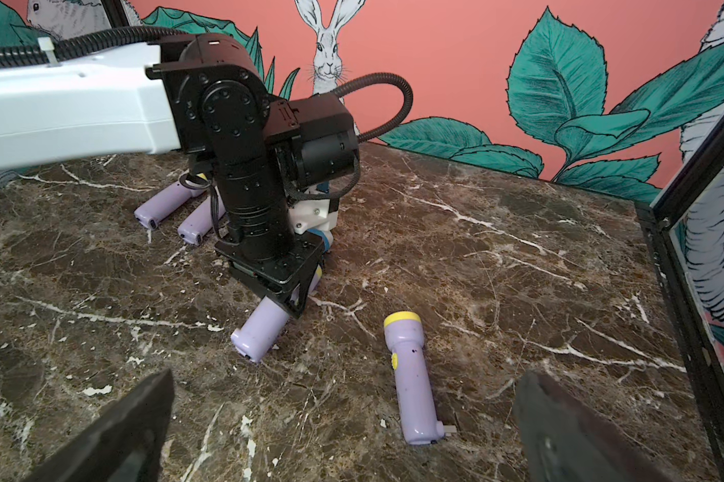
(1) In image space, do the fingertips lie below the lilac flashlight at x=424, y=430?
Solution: no
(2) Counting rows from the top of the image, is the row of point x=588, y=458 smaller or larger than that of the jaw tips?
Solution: larger
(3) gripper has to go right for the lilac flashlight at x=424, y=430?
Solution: yes
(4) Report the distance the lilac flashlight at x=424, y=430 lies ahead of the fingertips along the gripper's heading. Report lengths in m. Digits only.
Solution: 0.141
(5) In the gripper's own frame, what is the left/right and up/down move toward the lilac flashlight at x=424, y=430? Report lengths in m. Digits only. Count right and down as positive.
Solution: (0.077, 0.253)
